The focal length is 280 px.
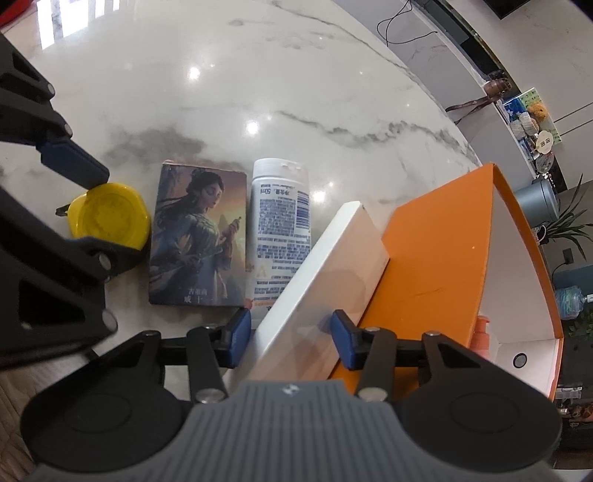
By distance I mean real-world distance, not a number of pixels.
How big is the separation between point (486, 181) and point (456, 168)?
0.252 metres

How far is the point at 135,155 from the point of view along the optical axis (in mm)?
170

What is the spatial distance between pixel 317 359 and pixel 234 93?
0.739 ft

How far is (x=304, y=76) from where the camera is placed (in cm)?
26.5

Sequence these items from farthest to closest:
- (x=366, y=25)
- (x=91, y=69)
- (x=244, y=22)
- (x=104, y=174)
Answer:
(x=366, y=25) > (x=244, y=22) > (x=91, y=69) > (x=104, y=174)

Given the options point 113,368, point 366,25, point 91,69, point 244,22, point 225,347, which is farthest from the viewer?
point 366,25

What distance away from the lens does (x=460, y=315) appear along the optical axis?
0.378 feet

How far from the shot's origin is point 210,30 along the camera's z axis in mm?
226

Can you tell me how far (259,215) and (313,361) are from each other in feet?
0.316

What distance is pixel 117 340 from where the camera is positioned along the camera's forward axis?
14.0 centimetres

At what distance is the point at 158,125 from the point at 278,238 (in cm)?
13.0

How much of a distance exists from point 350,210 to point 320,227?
46mm

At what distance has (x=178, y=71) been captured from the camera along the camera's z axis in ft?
0.653

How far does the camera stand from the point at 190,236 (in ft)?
0.501

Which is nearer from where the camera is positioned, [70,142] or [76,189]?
[70,142]

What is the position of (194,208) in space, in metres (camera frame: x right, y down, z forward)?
(-0.059, -0.024, 0.157)

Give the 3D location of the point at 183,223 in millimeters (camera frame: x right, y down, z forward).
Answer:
(-63, -16, 153)

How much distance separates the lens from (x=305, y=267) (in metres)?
0.155

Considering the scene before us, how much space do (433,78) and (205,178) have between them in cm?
166.8

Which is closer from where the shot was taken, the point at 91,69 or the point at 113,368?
the point at 113,368

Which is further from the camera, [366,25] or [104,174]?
[366,25]

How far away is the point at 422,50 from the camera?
1135 millimetres

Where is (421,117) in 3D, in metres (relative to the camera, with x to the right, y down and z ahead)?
(0.200, -0.205, 0.362)
